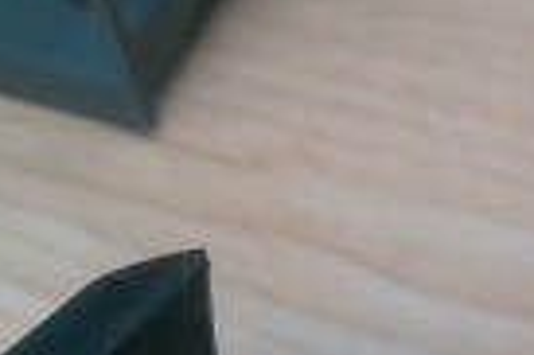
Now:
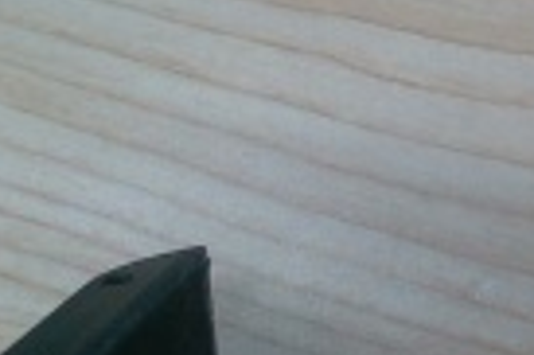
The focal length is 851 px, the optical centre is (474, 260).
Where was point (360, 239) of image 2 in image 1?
out of view
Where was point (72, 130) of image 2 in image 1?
out of view
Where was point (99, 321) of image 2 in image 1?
on the gripper
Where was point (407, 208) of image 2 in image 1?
out of view
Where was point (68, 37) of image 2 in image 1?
out of view
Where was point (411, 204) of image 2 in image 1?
out of view
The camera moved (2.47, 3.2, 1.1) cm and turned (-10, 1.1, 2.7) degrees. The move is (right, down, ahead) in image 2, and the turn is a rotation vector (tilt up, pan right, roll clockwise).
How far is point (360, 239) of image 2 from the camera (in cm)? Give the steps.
Same point in image 1: out of view, so can't triangulate
Depth ≈ 11.3 cm
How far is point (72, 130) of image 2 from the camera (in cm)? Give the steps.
Same point in image 1: out of view, so can't triangulate
Depth ≈ 12.1 cm
